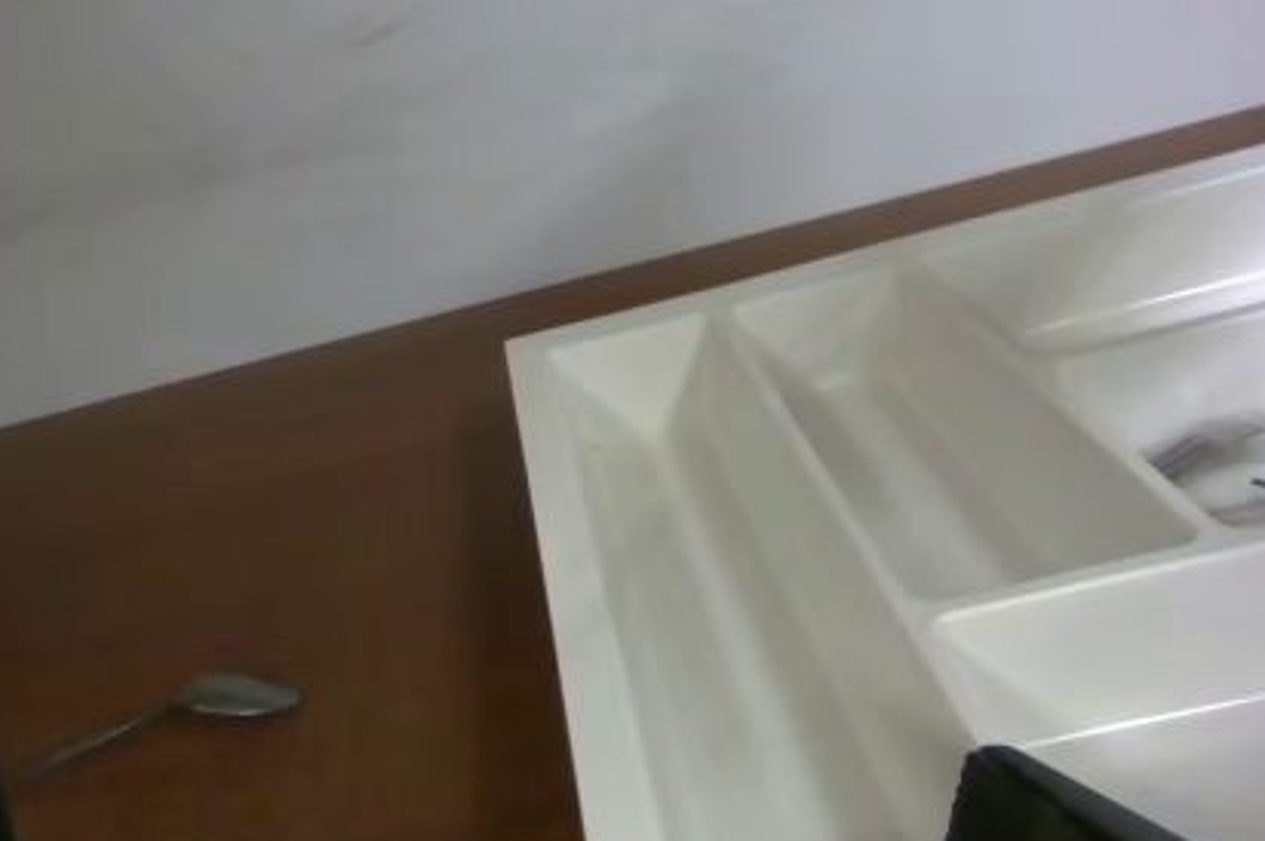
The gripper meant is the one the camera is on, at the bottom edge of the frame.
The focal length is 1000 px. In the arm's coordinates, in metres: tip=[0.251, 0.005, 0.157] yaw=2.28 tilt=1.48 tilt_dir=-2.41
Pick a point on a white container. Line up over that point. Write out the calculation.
White container: at (898, 507)
Spot straight below the gripper: below the image
Error right in the image ≈ 0.115 m
Error up in the image ≈ 0.244 m
Image right, in the arm's axes = (cos(yaw), sin(yaw)) = (cos(2.28), sin(2.28)) = (-0.651, 0.759)
Image up, in the arm's axes = (-sin(yaw), cos(yaw)) = (-0.759, -0.651)
Move = error right × image right + error up × image up = 0.115 × (-0.651, 0.759) + 0.244 × (-0.759, -0.651) = (-0.260, -0.072) m
New position = tip + move = (0.251, 0.005) + (-0.260, -0.072) = (-0.009, -0.067) m
Length of the move = √((-0.260)² + (-0.072)²) = 0.270 m
Lined up before the move (within 0.02 m)? 0.270 ≥ 0.02, so no
